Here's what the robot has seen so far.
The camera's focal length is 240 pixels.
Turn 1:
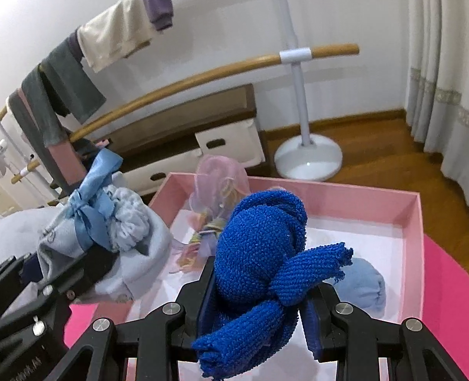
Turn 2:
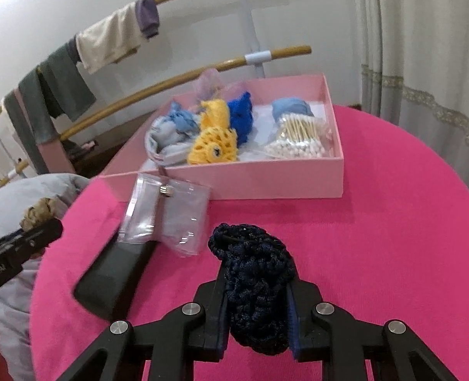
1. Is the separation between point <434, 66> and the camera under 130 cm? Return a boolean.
true
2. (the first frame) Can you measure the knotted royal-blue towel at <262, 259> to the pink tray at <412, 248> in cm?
That's roughly 16.7 cm.
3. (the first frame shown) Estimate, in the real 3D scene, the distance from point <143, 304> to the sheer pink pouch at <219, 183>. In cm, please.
Best guess: 16.1 cm.
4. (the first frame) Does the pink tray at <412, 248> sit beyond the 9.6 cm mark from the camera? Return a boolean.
true
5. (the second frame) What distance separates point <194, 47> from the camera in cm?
About 129.3 cm.
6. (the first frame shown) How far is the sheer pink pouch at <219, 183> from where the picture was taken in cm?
Its depth is about 23.3 cm.
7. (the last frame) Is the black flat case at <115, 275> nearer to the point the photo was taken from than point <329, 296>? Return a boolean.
false
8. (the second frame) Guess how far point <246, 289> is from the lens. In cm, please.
About 8.7 cm from the camera.
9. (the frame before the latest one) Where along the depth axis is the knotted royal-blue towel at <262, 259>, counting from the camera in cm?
About 8.2 cm.
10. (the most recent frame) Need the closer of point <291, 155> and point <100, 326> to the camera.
Closer: point <100, 326>
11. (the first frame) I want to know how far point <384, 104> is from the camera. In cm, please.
I'd say 134.5 cm.
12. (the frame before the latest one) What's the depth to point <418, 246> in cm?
The depth is 14.9 cm.
